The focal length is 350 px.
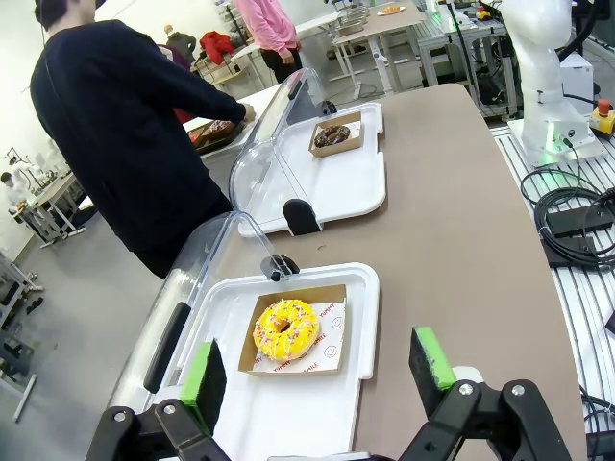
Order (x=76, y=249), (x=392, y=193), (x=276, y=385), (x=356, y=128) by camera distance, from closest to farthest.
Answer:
(x=276, y=385) → (x=392, y=193) → (x=356, y=128) → (x=76, y=249)

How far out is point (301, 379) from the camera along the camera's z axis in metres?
0.425

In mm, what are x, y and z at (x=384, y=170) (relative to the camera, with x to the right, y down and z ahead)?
(160, -132, 692)

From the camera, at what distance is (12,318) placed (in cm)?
300.2

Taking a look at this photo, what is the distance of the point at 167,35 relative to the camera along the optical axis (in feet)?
11.302

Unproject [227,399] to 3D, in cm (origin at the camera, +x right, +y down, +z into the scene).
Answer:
(-11.1, 22.9, 44.0)

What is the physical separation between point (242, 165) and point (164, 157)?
0.218 metres

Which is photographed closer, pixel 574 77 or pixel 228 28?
pixel 574 77

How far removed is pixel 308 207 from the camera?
0.606 meters

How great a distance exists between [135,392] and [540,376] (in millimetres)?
430

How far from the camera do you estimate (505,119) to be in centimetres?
206.6

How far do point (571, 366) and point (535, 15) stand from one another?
0.662 metres

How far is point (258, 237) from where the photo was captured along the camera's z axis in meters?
0.483

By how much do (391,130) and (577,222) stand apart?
479mm

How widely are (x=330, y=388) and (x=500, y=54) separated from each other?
2330mm

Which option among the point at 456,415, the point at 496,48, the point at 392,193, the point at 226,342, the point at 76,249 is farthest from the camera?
the point at 76,249

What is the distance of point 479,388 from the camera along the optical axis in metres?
0.090

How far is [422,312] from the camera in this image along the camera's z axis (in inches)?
17.20

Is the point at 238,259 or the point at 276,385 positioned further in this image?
the point at 238,259

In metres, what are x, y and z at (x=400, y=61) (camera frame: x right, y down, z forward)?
(0.979, -1.808, 3.239)

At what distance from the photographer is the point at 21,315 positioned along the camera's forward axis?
116.66 inches

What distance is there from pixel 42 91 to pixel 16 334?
3625mm

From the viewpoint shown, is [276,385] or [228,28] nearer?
[276,385]
